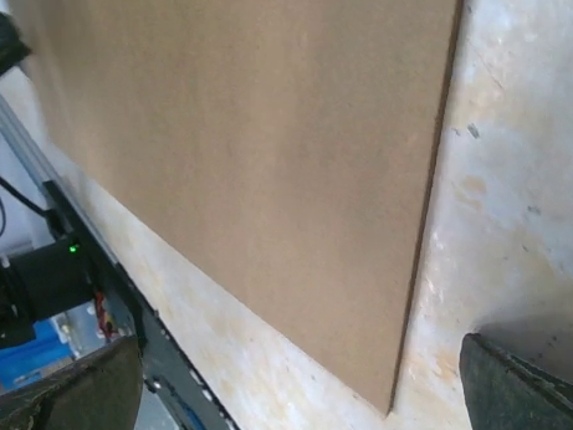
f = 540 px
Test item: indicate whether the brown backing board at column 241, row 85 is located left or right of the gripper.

Left.

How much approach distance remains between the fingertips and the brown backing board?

92 mm.

